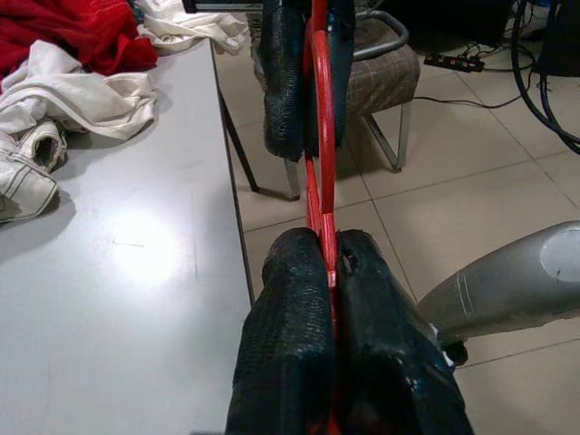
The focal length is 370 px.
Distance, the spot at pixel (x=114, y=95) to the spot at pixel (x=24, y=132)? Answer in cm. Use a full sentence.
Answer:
In the real scene, the spot at pixel (x=114, y=95) and the spot at pixel (x=24, y=132) are separated by 10.1cm, point to point.
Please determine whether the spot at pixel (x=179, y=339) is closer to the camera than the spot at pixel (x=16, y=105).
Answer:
yes
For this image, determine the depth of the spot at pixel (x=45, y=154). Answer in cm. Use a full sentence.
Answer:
The camera sees the spot at pixel (x=45, y=154) at a depth of 40.2cm.
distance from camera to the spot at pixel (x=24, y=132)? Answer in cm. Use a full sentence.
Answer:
The spot at pixel (x=24, y=132) has a depth from the camera of 39.0cm.
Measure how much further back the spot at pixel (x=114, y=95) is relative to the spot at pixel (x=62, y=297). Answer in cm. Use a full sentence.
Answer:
Measured from the camera, the spot at pixel (x=114, y=95) sits behind the spot at pixel (x=62, y=297) by 10.7cm.
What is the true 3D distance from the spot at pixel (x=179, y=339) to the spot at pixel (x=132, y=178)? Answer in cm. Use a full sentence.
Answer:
The Euclidean distance from the spot at pixel (x=179, y=339) to the spot at pixel (x=132, y=178) measures 18.9cm.
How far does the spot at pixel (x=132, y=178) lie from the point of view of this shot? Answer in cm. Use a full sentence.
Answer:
The camera is separated from the spot at pixel (x=132, y=178) by 37.4cm.
